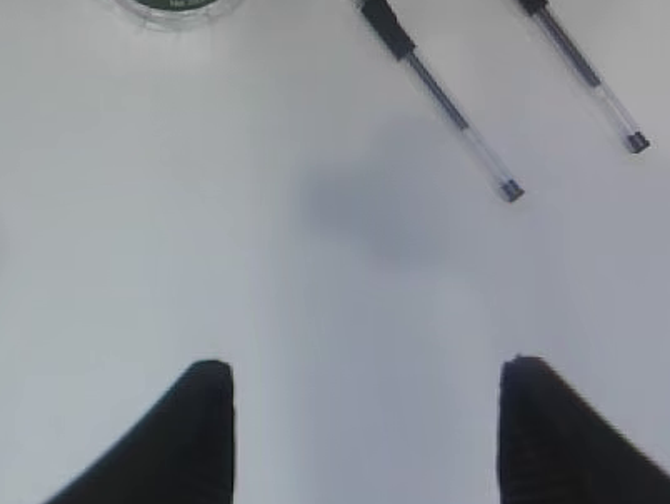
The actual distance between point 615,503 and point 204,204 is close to 27.9 cm.
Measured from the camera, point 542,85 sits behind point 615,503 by 29.9 cm.
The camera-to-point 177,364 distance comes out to 33.1 cm.
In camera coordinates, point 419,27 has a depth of 37.6 cm.
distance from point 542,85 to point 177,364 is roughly 20.8 cm
